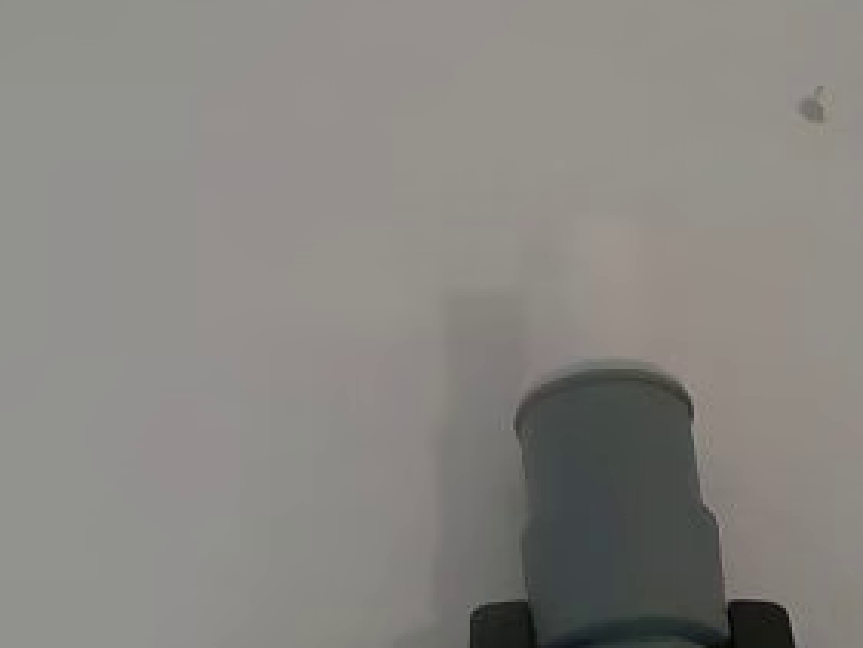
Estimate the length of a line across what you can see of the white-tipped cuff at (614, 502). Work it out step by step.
Actual size ≈ 2.4 cm
Edge pixels: (526, 513), (700, 493)
Size in pixels = √((700 - 526)² + (513 - 493)²) = 175 px
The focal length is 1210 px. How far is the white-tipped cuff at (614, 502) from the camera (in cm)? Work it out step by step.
Distance from the camera = focal length · actual size / size in pixels = 1210 · 2.4 / 175 = 16.6 cm
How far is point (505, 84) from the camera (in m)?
0.231
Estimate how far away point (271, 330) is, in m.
0.203
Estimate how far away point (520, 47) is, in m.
0.235
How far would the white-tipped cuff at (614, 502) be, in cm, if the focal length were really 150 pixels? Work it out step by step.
Distance from the camera = focal length · actual size / size in pixels = 150 · 2.4 / 175 = 2.1 cm
